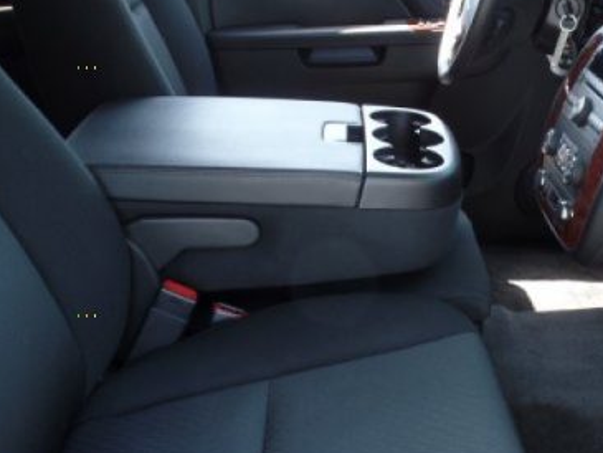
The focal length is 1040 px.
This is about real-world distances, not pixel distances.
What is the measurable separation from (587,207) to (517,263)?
2.17 feet

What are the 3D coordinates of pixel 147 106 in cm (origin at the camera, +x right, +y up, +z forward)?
(-26, 21, 183)

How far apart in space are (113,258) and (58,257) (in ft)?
0.49

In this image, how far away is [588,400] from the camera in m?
1.70

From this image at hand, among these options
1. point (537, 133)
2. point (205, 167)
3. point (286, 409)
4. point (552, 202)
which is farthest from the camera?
point (537, 133)

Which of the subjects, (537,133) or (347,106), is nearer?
(347,106)

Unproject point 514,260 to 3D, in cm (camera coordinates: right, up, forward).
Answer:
(49, -8, 237)

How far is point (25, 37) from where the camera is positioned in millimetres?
1921

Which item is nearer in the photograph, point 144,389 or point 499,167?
point 144,389

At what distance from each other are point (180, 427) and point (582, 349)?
3.01ft

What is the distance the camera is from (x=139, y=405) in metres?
1.29

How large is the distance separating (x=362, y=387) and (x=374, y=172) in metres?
0.40

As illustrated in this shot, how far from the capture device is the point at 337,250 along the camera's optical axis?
5.16ft

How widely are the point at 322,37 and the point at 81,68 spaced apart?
0.85m

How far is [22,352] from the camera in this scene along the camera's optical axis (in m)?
1.12

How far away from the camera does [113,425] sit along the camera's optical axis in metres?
1.26

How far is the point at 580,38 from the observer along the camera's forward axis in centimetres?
207

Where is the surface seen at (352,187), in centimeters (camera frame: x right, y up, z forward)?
(8, 6, 153)

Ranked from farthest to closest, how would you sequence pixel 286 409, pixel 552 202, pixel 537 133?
pixel 537 133, pixel 552 202, pixel 286 409

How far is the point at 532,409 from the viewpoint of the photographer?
169 cm

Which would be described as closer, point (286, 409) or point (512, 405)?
point (286, 409)

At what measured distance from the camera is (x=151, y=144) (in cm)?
162

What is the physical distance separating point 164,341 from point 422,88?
1.26m
